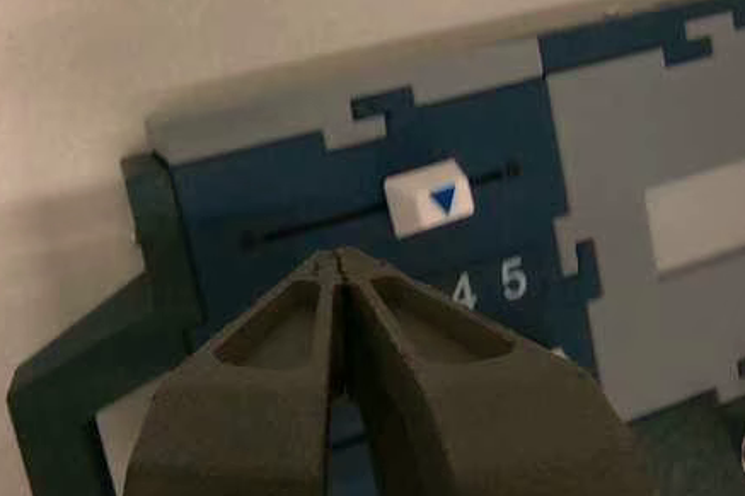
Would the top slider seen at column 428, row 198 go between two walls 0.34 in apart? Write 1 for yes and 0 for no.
0
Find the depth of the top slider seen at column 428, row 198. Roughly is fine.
17 cm
